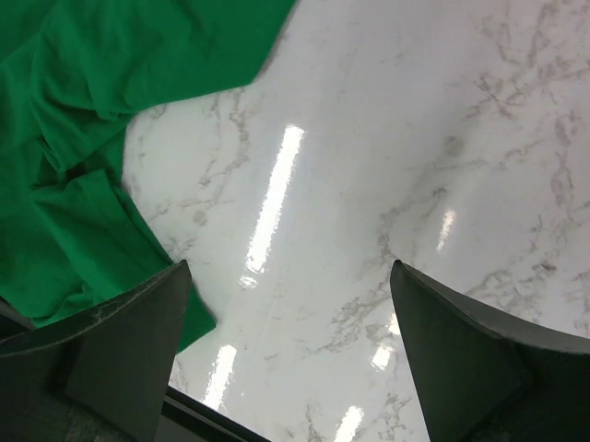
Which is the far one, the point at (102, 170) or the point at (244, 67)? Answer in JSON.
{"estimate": "point at (102, 170)"}
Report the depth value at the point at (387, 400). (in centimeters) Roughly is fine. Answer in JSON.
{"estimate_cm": 27}
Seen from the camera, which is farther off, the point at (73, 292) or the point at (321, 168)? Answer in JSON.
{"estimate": "point at (73, 292)"}
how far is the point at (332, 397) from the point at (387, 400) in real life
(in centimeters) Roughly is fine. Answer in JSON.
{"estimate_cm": 4}
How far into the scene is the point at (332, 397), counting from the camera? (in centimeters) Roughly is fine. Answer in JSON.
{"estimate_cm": 29}
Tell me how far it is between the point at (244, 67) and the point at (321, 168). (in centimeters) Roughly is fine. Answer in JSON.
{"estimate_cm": 9}
